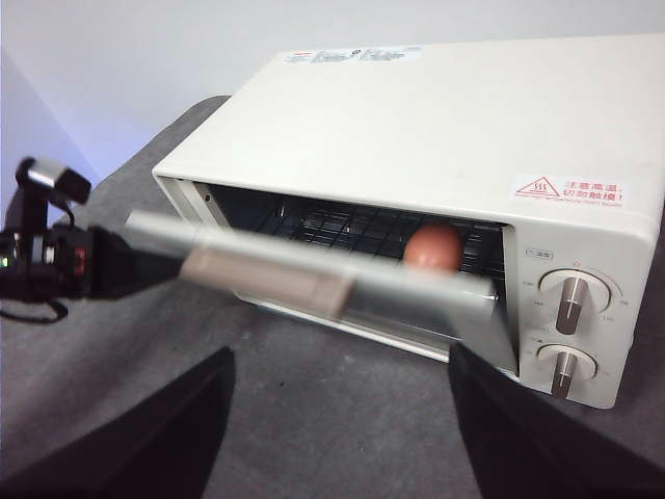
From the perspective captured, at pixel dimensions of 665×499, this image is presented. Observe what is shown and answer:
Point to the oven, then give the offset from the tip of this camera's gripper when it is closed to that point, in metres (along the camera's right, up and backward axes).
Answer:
[436,115], offset (0.067, 0.123, -0.209)

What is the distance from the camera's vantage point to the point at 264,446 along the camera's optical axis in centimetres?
40.8

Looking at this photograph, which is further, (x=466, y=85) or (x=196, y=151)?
(x=196, y=151)

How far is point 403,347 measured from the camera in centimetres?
41.0

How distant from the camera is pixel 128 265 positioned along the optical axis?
0.385m

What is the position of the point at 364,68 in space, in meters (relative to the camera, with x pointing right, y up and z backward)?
(0.021, 0.160, -0.417)

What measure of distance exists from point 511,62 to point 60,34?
990 mm

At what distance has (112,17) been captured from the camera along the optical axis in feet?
2.876

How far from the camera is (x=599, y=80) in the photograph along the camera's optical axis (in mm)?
311

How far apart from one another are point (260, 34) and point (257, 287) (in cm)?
58.2

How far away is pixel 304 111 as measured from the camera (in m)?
0.390

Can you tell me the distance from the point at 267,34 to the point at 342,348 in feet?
1.783

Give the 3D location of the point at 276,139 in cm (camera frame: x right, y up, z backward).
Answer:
(-5.0, 8.5, -36.9)

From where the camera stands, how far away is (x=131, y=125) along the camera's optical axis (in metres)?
1.095

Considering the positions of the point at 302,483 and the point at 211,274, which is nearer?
the point at 211,274

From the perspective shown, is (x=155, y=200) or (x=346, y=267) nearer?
(x=346, y=267)

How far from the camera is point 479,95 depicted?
33.6 centimetres

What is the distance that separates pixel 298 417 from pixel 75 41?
94.7 cm
